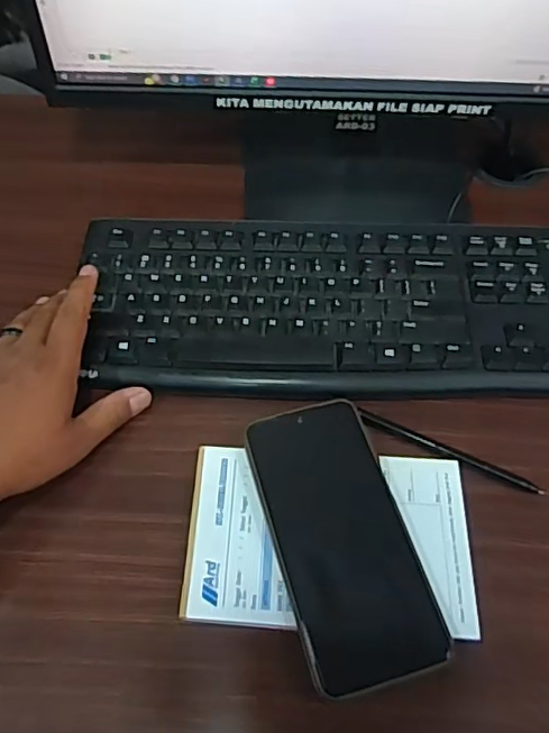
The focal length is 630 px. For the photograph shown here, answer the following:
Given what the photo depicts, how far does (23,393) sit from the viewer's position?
0.375 metres

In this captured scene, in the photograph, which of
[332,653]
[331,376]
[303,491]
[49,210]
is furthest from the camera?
[49,210]

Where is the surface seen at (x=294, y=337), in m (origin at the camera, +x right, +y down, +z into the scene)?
(0.014, -0.021, 0.450)

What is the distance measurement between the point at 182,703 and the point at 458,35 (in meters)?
0.513

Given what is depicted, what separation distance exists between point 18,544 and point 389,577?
0.223 metres

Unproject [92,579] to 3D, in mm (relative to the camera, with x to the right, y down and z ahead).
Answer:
(-107, 125, 376)

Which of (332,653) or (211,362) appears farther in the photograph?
(211,362)

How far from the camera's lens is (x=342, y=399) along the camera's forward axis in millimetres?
424

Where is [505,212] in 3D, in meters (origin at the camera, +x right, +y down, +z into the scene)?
(0.200, -0.134, 0.552)

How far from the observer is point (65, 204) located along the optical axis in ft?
1.871

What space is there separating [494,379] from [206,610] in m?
0.242

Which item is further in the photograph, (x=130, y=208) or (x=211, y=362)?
(x=130, y=208)

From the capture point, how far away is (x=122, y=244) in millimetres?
492

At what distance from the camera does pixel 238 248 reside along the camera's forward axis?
49.0 cm

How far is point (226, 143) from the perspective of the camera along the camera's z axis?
1.998 feet

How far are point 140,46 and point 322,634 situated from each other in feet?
1.430

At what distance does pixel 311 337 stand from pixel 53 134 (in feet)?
1.029

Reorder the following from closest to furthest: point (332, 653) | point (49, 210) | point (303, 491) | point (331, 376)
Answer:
point (332, 653), point (303, 491), point (331, 376), point (49, 210)

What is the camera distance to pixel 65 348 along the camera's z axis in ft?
1.321

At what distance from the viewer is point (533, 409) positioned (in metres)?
0.439

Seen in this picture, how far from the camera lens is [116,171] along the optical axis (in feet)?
1.933

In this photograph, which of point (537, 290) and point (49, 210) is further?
point (49, 210)

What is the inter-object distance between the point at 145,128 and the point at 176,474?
0.349 meters
